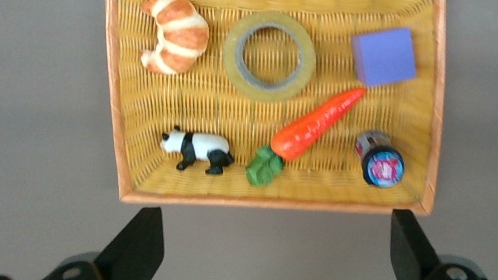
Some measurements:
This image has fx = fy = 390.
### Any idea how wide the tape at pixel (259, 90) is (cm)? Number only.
11.1

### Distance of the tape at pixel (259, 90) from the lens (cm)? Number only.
47.6

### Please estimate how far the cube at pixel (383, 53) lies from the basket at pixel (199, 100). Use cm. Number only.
25.1

